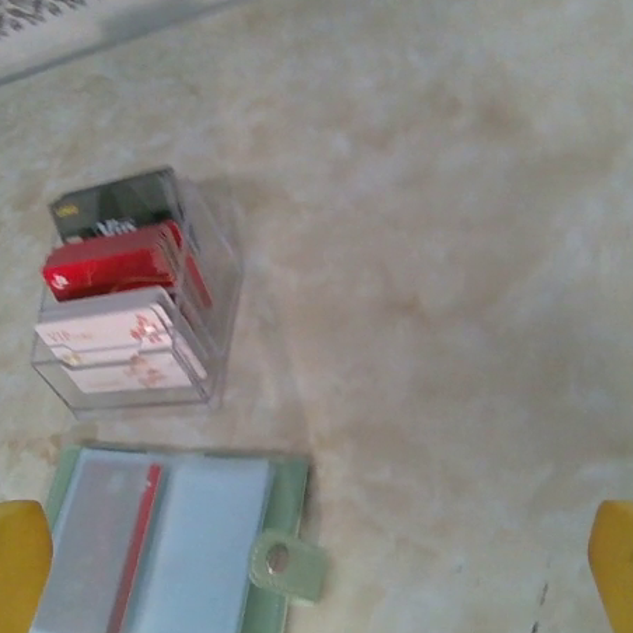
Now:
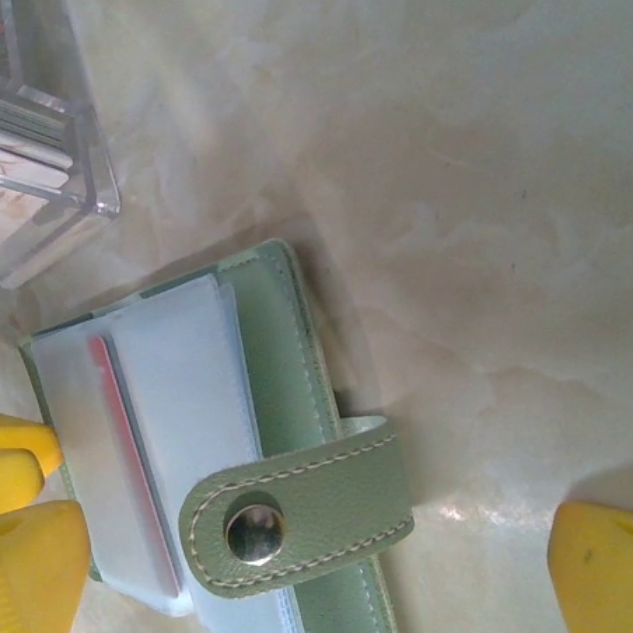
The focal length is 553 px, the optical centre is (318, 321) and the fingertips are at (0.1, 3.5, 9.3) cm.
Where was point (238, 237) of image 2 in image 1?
[293, 448]
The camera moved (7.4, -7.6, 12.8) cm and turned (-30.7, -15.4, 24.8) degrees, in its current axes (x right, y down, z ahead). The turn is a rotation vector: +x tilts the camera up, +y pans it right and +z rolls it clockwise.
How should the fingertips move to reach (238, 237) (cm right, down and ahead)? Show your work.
In image 1: (293, 448)
Lens distortion: small
Without the rotation = (293, 448) rotated by (30.7, 15.4, -24.8) degrees = (436, 115)
Disparity in x = 436 − 238 = 198 px
Pixels from centre = 436 − 318 = 118 px
Depth = (focal length × move right − pixels from centre × move ahead) / disparity = (553 × 7.4 − 118 × 12.8) / 198 = (4092.2 − 1510.4) / 198 = 2581.8 / 198 = 13.0 cm
Right of the camera = (x − centre x) × depth / focal length = (238 − 318) × 13.0 / 553 = -1.9 cm
Down from the camera = (y − centre y) × depth / focal length = (237 − 321) × 13.0 / 553 = -2.0 cm
Offset = (right, down, depth) − fingertips = (-1.9, -2.0, 13.0) − (0.1, 3.5, 9.3) = (-2.0, -5.5, 3.7) cm
Between the fingers? no
